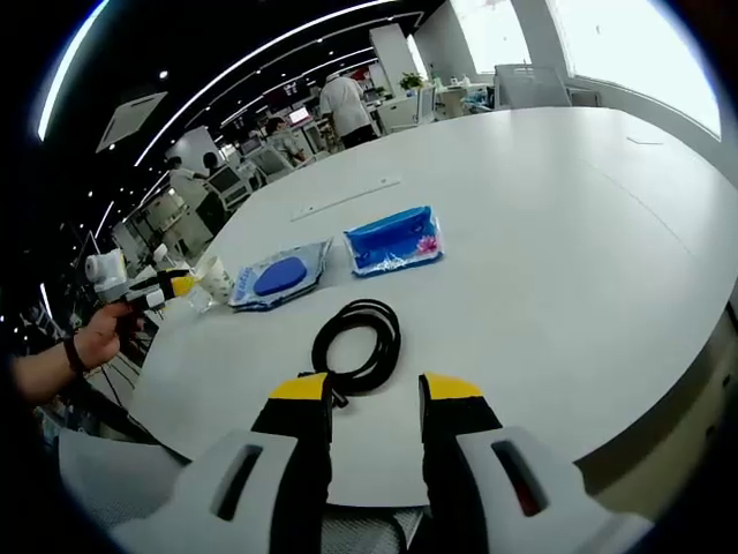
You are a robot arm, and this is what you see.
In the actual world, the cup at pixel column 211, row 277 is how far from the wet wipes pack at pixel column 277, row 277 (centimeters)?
13.8cm.
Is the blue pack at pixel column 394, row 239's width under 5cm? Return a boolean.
False
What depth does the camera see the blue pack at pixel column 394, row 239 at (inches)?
13.7in.
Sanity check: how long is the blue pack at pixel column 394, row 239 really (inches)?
5.3in.
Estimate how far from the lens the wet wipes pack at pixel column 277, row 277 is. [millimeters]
401mm.
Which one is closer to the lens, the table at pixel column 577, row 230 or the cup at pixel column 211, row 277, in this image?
The table.
